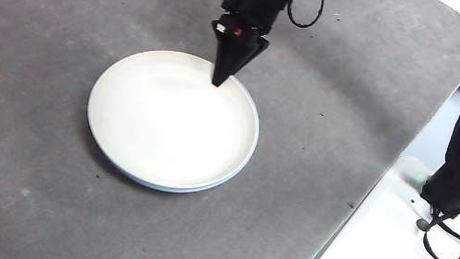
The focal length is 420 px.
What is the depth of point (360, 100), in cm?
68.8
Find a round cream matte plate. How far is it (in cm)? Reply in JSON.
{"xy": [178, 133], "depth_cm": 55.0}
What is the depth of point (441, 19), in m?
0.882
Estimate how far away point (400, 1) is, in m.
0.887
